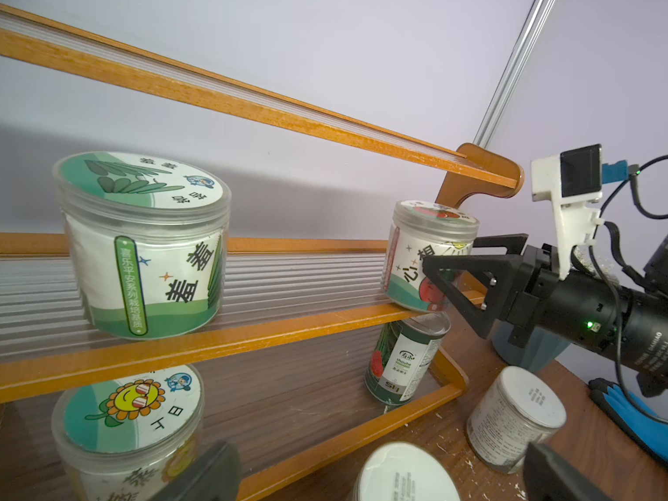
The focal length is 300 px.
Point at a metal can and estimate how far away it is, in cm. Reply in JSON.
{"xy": [403, 359], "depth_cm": 34.6}
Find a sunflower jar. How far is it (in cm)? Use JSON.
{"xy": [128, 424], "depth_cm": 19.4}
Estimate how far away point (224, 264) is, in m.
0.21
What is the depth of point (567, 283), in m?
0.23
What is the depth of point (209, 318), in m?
0.21
